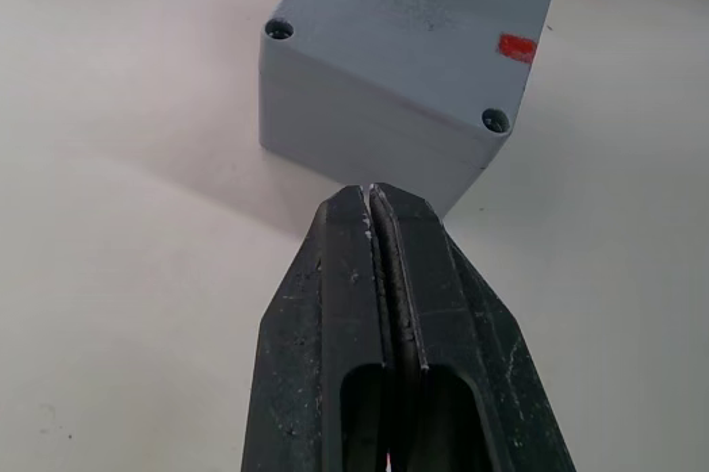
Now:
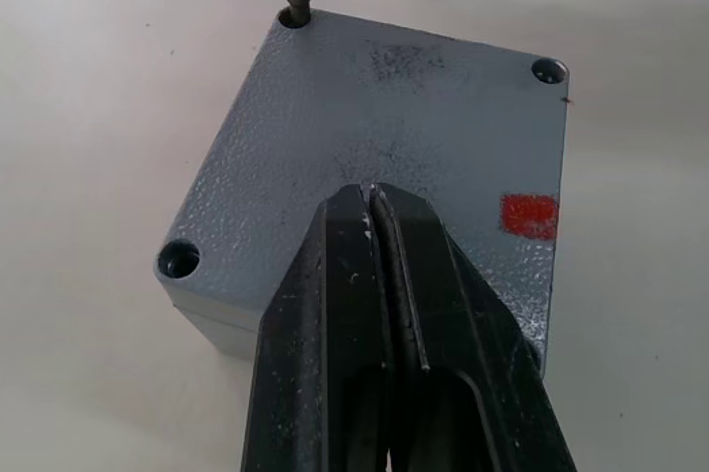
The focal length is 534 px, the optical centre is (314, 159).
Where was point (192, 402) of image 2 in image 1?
[243, 175]
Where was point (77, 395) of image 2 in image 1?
[156, 156]
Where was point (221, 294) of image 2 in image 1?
[308, 50]
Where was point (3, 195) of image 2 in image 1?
[102, 14]
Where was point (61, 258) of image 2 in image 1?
[148, 65]
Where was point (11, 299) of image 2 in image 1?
[107, 86]
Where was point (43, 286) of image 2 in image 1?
[133, 81]
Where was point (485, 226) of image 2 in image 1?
[487, 47]
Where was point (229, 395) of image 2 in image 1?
[271, 175]
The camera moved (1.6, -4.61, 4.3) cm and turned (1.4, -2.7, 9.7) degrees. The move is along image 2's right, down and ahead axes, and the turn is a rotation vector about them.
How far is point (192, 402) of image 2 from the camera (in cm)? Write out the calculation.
Same point in image 1: (243, 175)
Lens distortion: small
Without the rotation = (243, 175) rotated by (-1.4, 2.7, -9.7) degrees = (273, 197)
Shift in y = 197 - 402 = -205 px
Pixels from centre = 197 - 159 = 38 px
Depth = (focal length · move down - pixels from centre · move ahead) / shift = (534 · (-4.61) - 38 · 4.3) / (-205) = (-2461.74 - 163.4) / (-205) = -2625.14 / (-205) = 12.8 cm
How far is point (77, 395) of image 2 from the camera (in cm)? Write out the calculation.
Same point in image 1: (156, 156)
Lens distortion: small
Without the rotation = (156, 156) rotated by (-1.4, 2.7, -9.7) degrees = (186, 193)
Shift in y = 193 - 395 = -202 px
Pixels from centre = 193 - 159 = 34 px
Depth = (focal length · move down - pixels from centre · move ahead) / shift = (534 · (-4.61) - 34 · 4.3) / (-202) = (-2461.74 - 146.2) / (-202) = -2607.94 / (-202) = 12.9 cm
